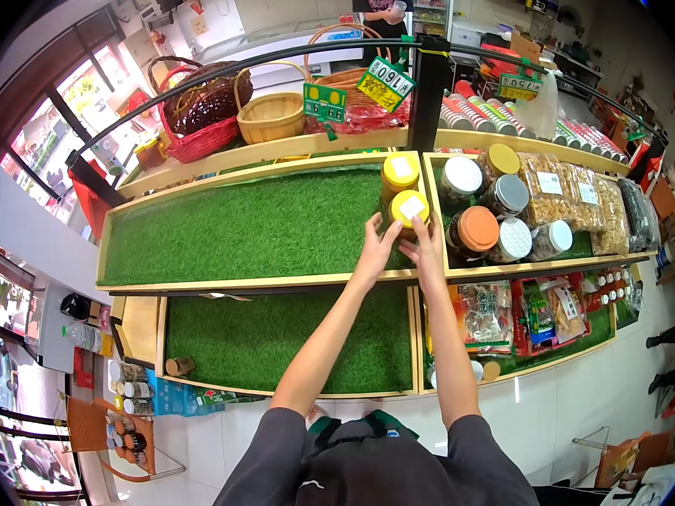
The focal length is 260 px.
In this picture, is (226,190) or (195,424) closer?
(226,190)

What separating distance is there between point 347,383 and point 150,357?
39.76 inches

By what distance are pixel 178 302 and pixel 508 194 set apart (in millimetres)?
1323

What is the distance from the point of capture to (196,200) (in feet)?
2.384

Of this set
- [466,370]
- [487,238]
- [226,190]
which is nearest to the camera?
[466,370]

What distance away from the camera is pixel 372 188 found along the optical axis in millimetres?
669

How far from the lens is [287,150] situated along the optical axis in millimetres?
740

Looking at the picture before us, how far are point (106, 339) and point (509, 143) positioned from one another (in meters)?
3.017

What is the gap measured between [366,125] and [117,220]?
38.71 inches

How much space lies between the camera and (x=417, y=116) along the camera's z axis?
21.54 inches

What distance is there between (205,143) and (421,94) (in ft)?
2.131

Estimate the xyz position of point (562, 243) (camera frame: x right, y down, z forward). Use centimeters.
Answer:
(51.3, -3.0, 42.6)

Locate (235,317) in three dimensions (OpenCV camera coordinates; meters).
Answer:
(-0.428, 0.265, 1.008)

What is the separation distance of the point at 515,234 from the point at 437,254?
9.73 inches

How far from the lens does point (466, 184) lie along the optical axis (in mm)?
542

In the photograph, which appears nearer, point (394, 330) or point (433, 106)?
point (433, 106)

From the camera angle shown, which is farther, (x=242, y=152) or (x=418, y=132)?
(x=242, y=152)

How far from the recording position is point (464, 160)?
1.766 ft

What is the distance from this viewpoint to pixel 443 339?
411 mm

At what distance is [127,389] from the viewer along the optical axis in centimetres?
72.4

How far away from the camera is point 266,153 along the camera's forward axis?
0.742 m

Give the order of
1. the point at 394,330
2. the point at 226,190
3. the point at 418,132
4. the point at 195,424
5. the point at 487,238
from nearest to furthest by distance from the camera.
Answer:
the point at 487,238, the point at 418,132, the point at 226,190, the point at 394,330, the point at 195,424

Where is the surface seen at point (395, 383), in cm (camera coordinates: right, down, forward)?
(21.1, 47.3, 84.1)
